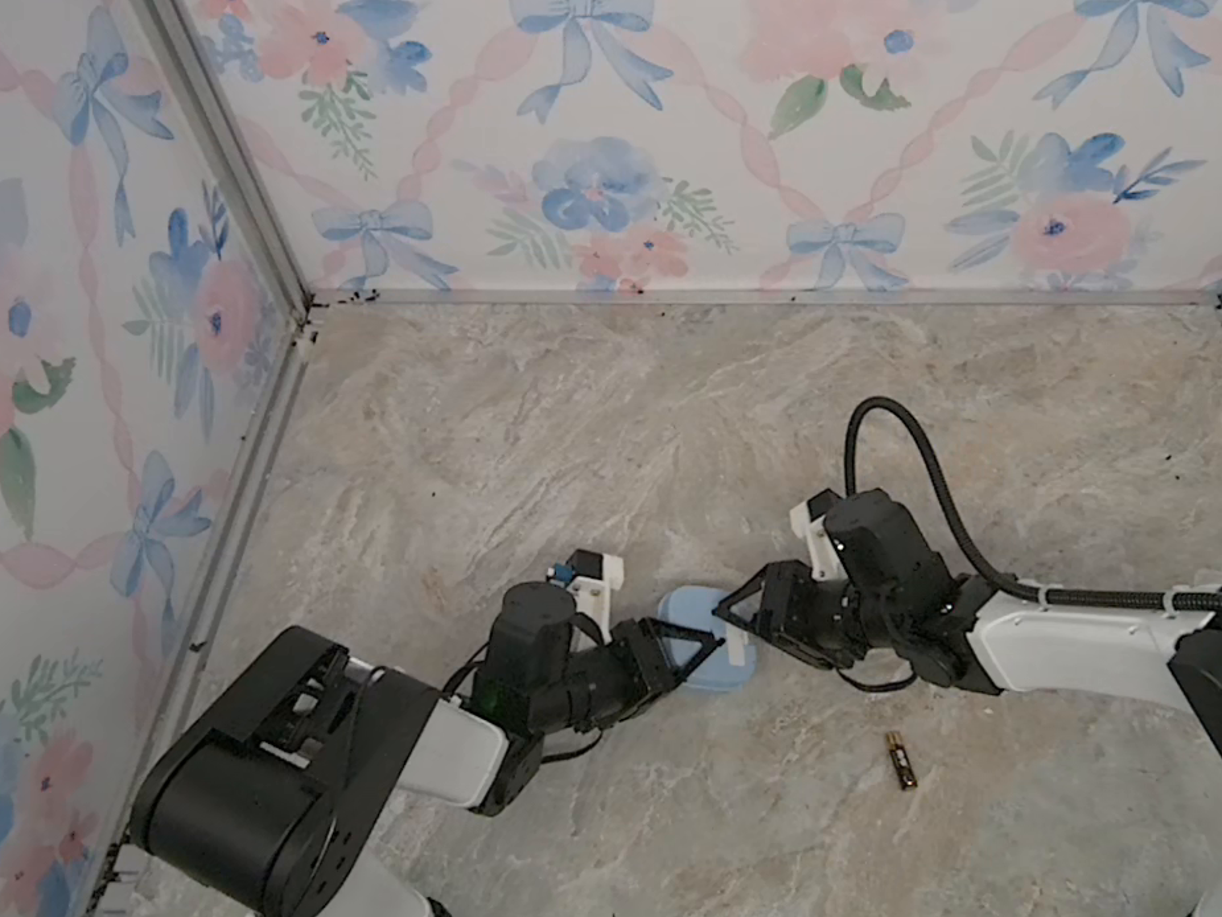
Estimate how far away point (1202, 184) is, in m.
1.14
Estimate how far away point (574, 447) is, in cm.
109.6
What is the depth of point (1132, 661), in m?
0.56
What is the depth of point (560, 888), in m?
0.81
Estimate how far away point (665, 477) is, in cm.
107.3
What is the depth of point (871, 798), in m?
0.86
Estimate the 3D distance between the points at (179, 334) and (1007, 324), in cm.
93.6
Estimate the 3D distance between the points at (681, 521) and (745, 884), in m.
0.36
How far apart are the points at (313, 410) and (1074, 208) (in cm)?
92.5
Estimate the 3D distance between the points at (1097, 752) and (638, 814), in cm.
41.3
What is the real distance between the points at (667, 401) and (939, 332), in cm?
34.9
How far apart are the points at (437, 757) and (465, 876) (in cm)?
28.2
